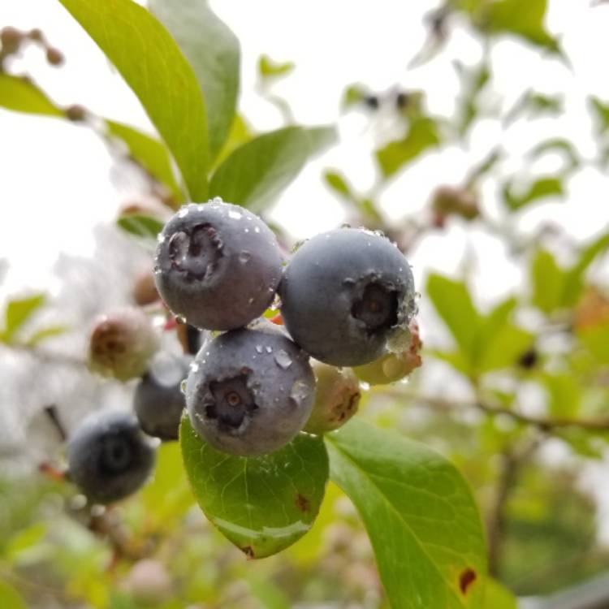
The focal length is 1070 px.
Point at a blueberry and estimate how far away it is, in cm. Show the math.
Position in the image: (347, 296)
Edges: (318, 358), (375, 233)
Span in pixels = sqrt((375 - 318)^2 + (358 - 233)^2) = 137 px
Real span: about 1.5 cm
Distance = focal length * real span / span in pixels = 1070 * 1.5 / 137 = 11.7 cm
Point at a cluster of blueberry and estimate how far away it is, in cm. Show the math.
Position in the image: (248, 347)
Edges: (68, 447), (404, 259)
Span in pixels = sqrt((404 - 68)^2 + (447 - 259)^2) = 385 px
Real span: about 4.3 cm
Distance = focal length * real span / span in pixels = 1070 * 4.3 / 385 = 12.0 cm
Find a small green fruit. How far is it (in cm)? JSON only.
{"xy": [333, 398], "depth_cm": 12.7}
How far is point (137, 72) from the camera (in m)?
0.137
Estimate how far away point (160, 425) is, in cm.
14.5
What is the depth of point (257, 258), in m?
0.117
